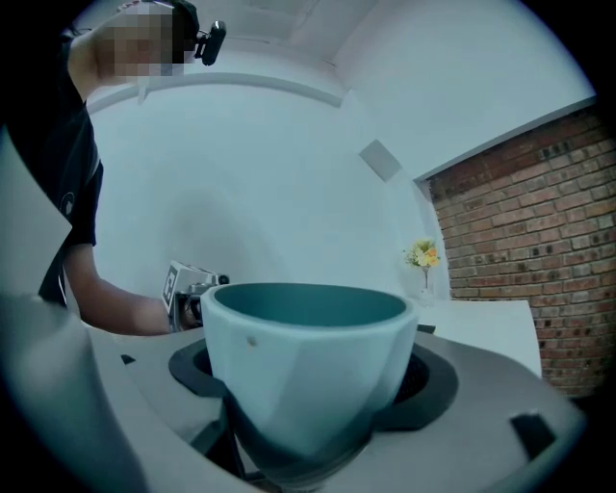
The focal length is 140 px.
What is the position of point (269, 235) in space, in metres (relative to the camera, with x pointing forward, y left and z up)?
(0.474, 0.132, 0.040)

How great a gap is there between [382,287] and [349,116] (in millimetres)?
1064

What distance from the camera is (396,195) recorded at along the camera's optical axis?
70.9cm

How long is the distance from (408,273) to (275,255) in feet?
2.241

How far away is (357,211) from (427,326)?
52.1 centimetres

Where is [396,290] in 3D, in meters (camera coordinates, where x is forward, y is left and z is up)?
(0.660, -0.446, -0.220)

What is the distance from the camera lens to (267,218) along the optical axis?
48.0cm

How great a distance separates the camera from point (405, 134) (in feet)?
1.993

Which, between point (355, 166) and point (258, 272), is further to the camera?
point (355, 166)

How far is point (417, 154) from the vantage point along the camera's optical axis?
587 millimetres

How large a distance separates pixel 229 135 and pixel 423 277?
1.049 metres

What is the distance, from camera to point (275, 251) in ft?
1.554

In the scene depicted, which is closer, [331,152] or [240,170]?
[240,170]

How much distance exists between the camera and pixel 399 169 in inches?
25.81

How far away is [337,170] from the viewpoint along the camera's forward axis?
0.636 meters

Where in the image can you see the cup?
[305, 365]

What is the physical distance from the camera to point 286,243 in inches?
19.37

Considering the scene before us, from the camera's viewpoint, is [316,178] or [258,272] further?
[316,178]
